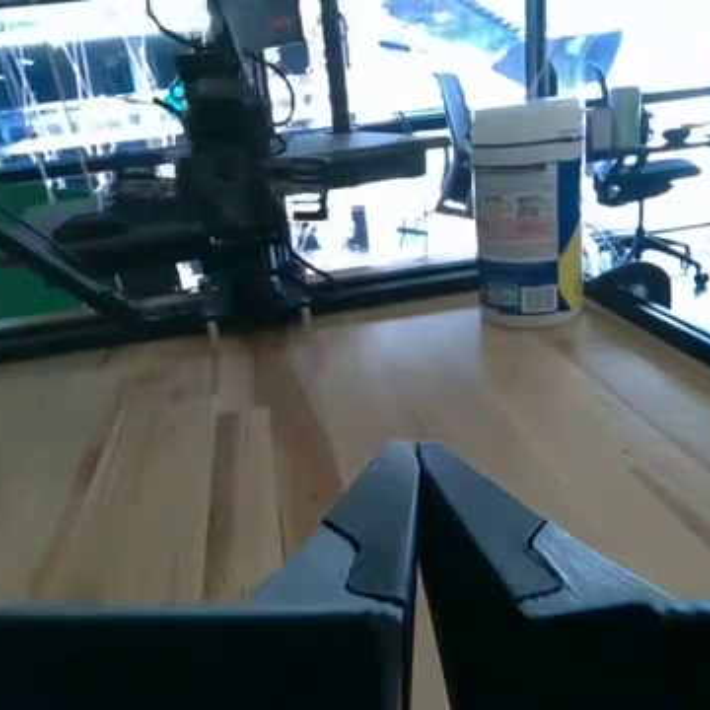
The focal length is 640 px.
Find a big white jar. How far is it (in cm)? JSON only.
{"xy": [529, 208], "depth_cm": 59.4}
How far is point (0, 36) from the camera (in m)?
2.593
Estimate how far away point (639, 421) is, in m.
0.439
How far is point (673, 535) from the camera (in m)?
0.335
